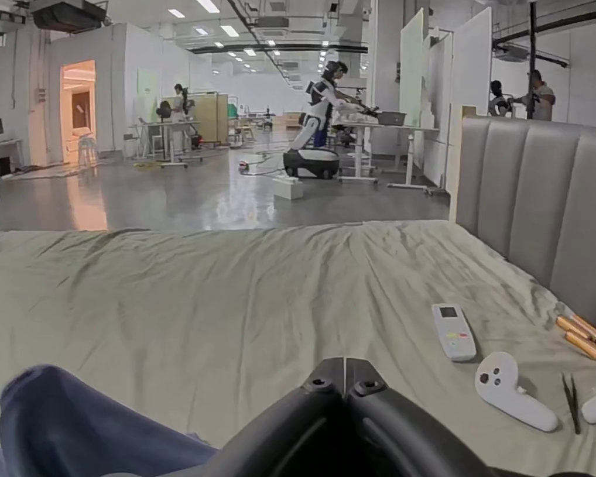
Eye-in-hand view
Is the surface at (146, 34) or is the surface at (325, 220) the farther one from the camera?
the surface at (146, 34)
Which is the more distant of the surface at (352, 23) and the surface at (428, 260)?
the surface at (352, 23)
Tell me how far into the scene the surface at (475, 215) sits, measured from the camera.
2.8 feet
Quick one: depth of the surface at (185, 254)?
2.7 feet
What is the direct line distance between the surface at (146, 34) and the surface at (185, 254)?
25.6 feet
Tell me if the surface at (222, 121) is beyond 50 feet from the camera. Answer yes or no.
no
